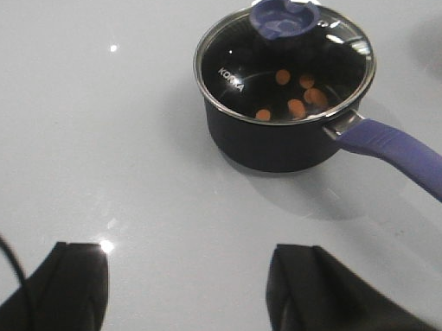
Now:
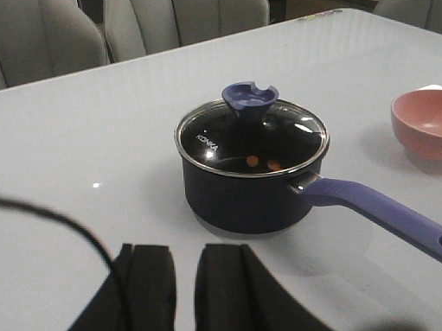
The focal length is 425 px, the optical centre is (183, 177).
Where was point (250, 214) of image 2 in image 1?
[279, 156]
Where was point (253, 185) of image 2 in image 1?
[283, 132]
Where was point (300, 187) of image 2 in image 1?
[338, 132]
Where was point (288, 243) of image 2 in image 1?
[319, 181]
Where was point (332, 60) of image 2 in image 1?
out of view
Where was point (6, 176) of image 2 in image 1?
[15, 102]
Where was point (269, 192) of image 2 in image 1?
[302, 137]
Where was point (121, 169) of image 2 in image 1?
[136, 91]
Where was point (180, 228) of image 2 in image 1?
[203, 165]
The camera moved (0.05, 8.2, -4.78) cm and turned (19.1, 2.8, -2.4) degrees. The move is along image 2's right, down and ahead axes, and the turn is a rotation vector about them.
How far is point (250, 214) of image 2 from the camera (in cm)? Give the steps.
In image 1: (279, 156)
Lens distortion: small
Corrected for the turn = (279, 156) rotated by (-19.1, -2.8, 2.4) degrees = (259, 304)
Parallax in y = 304 - 214 = 90 px
Pixels from centre = 304 - 177 = 127 px
Depth = (focal length * move down - pixels from centre * move ahead) / parallax = (425 * 8.2 - 127 * (-4.78)) / 90 = (3485 - (-607.06)) / 90 = 4092.06 / 90 = 45.5 cm
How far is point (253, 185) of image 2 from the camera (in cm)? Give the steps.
In image 1: (283, 132)
Lens distortion: small
Corrected for the turn = (283, 132) rotated by (-19.1, -2.8, 2.4) degrees = (262, 279)
Parallax in y = 279 - 185 = 94 px
Pixels from centre = 279 - 177 = 102 px
Depth = (focal length * move down - pixels from centre * move ahead) / parallax = (425 * 8.2 - 102 * (-4.78)) / 94 = (3485 - (-487.56)) / 94 = 3972.56 / 94 = 42.3 cm
